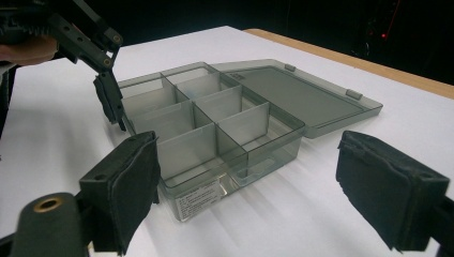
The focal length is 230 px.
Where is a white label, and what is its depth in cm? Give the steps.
Location: (197, 200)
Endpoints: (177, 210), (219, 190)
Size in pixels = √((219 - 177)² + (210 - 190)²) = 47 px
Real size ≈ 3.4 cm
Distance = focal length × real size / size in pixels = 230 × 3.4 / 47 = 16.6 cm
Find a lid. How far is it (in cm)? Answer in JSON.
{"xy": [327, 105], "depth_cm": 29.9}
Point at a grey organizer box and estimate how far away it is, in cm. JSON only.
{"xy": [213, 134], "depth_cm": 21.2}
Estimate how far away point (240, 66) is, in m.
0.41
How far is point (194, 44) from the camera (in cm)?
53.8
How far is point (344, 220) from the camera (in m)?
0.17
